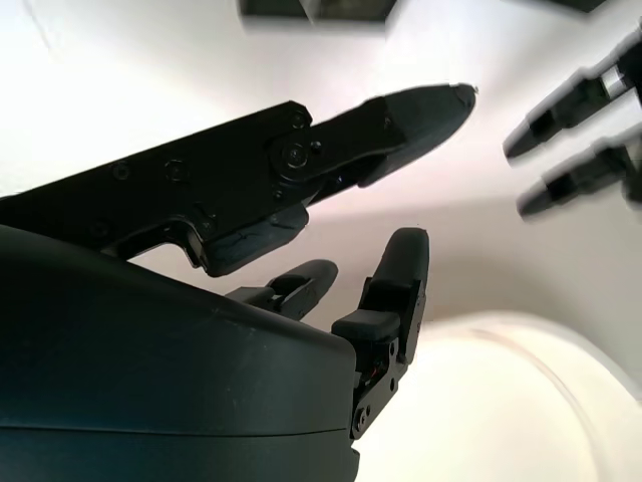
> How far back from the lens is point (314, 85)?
32.9 centimeters
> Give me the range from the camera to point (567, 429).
87.9 centimeters
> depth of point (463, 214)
86.5 centimeters
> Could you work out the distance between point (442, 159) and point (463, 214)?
35.5 centimeters
